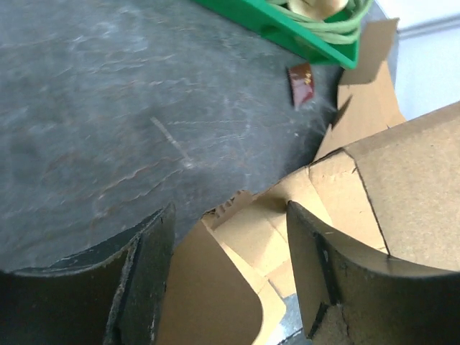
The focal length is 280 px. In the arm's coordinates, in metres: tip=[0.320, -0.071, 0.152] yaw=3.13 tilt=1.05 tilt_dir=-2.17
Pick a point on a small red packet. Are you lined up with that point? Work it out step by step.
Small red packet: at (300, 75)
Spot straight below the gripper: (229, 210)
Offset right in the image ≈ 0.288 m
Offset up in the image ≈ 0.154 m
Image right, in the arm's axes = (cos(yaw), sin(yaw)) = (cos(3.13), sin(3.13)) = (-1.000, 0.012)
Image up, in the arm's axes = (-sin(yaw), cos(yaw)) = (-0.012, -1.000)
Move = offset right × image right + offset up × image up = 0.288 × (-1.000, 0.012) + 0.154 × (-0.012, -1.000) = (-0.290, -0.151) m
Goal = tip + move = (0.320, -0.071) + (-0.290, -0.151) = (0.030, -0.222) m
Distance to move = √((-0.290)² + (-0.151)²) = 0.327 m
Lined up (within 0.02 m)? 0.327 ≥ 0.02, so no
